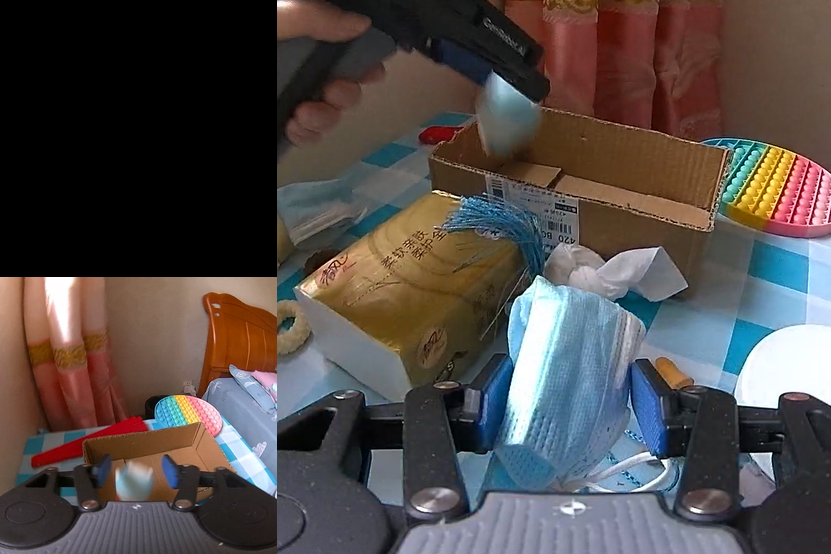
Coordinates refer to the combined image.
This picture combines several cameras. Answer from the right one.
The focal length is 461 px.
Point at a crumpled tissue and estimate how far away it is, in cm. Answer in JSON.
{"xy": [619, 269], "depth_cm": 30.1}
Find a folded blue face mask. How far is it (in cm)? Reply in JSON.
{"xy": [570, 380], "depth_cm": 12.2}
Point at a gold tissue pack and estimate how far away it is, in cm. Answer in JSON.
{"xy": [416, 295], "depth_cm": 23.4}
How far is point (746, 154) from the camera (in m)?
0.52
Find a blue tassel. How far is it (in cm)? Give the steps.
Pixel: (501, 220)
Edges: (460, 205), (546, 255)
Span in the image = √((546 - 460)² + (255 - 205)²) = 99 px
Physical span ≈ 6.5 cm
Depth = focal length × physical span / span in the image = 461 × 6.5 / 99 = 30.3 cm
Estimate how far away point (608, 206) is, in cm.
30.7
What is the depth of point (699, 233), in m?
0.29
